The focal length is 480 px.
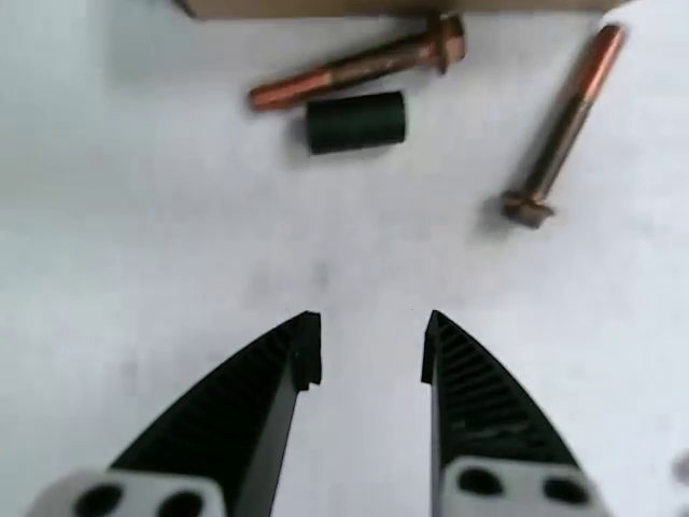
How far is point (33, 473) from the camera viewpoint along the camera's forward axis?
0.665ft

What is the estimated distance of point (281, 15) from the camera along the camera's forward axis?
0.590 feet

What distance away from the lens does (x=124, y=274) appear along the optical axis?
19.2 cm

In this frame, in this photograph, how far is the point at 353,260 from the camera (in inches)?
7.74

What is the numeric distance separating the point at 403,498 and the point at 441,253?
0.361 ft

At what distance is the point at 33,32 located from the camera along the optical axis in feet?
0.58

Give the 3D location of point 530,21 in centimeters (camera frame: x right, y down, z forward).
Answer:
(7.0, -9.0, 18.5)

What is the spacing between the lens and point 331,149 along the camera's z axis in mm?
179

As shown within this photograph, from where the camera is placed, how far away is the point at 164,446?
0.09 meters

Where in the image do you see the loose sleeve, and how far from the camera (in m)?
(355, 121), 0.172 m

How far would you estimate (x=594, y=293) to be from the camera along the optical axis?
20.4 centimetres

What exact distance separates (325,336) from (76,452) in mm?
114

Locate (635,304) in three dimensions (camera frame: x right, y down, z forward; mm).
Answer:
(123, 19, 206)

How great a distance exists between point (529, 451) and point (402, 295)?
120 mm

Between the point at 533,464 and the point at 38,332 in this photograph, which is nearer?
the point at 533,464
